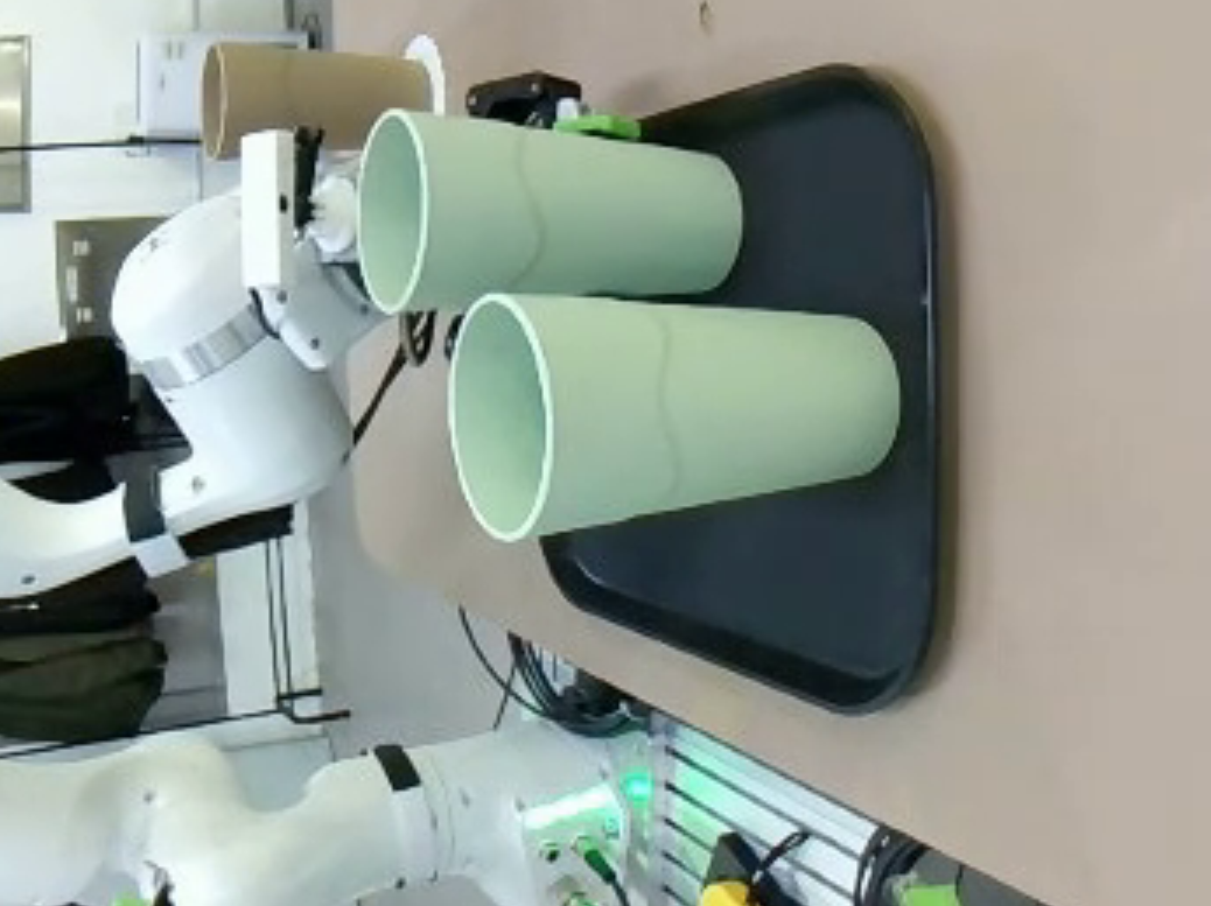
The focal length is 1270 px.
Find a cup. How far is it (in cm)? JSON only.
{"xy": [600, 414], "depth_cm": 41.0}
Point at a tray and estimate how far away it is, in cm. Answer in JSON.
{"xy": [792, 589], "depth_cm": 56.0}
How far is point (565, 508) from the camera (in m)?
0.421
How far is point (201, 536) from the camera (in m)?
0.818
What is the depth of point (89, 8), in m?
3.786
